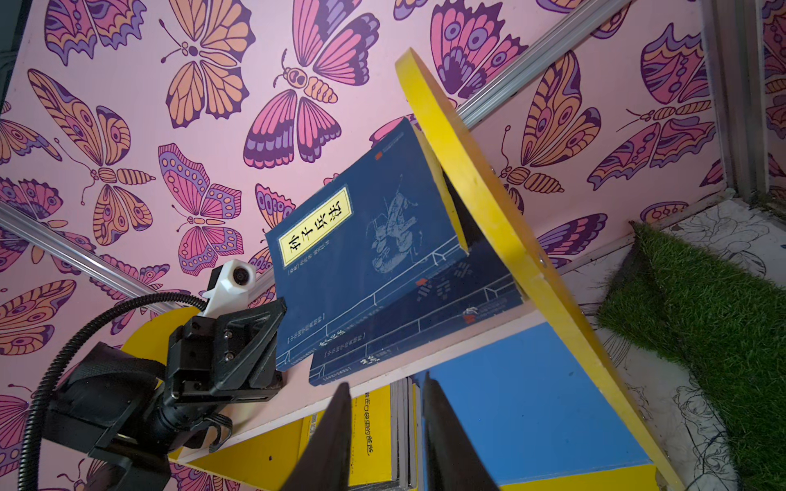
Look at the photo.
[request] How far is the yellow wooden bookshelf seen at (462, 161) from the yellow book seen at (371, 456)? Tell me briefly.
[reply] The distance is about 430 mm.
